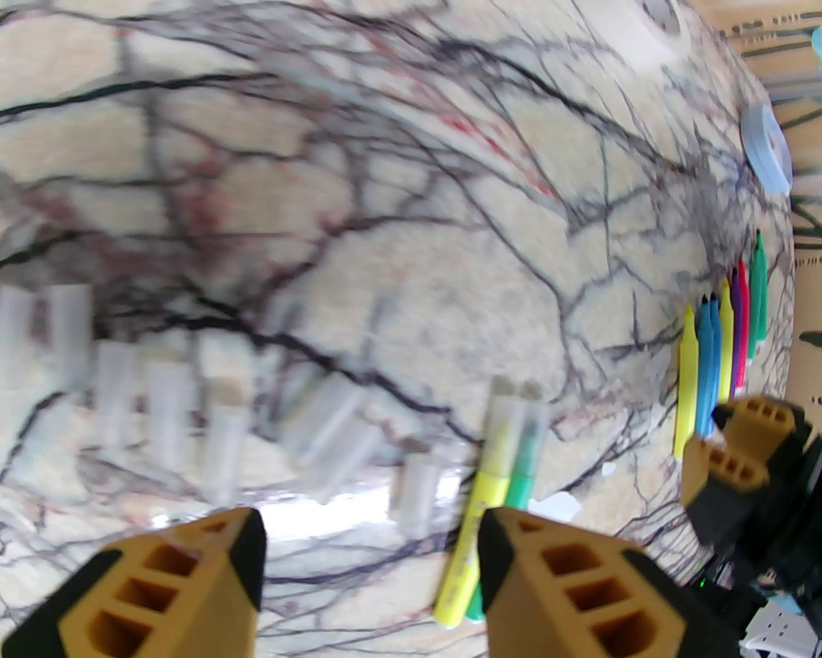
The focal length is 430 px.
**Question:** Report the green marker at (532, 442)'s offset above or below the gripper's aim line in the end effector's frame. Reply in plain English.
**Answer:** The up/down offset of the green marker at (532, 442) from the tool axis, in the gripper frame, is 5.0 centimetres down.

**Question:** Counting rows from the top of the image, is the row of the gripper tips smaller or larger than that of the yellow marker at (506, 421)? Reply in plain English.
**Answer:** The row number is larger for the gripper tips.

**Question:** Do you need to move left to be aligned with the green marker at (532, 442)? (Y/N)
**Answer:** N

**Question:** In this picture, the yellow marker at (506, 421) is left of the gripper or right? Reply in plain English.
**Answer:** Hmm, right.

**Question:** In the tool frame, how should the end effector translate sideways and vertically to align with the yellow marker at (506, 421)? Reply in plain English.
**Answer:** It's 6.6 centimetres to the right and 3.8 centimetres down.

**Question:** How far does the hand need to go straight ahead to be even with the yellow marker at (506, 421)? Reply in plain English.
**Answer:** Around 7.1 centimetres to go.

